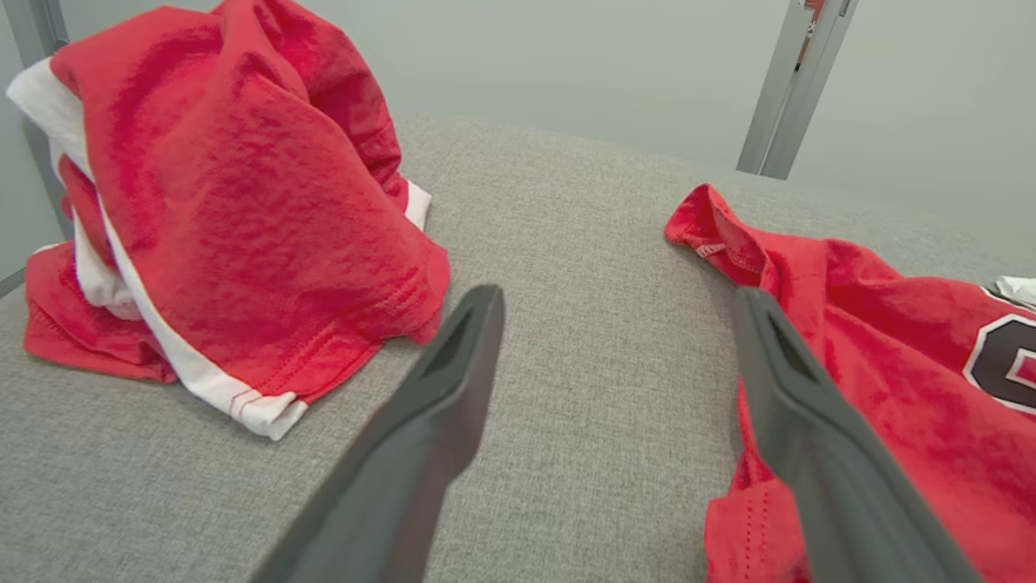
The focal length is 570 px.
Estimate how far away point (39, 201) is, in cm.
70.1
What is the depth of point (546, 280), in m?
0.294
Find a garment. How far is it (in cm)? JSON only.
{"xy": [238, 277], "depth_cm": 20.0}
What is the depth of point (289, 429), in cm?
20.3
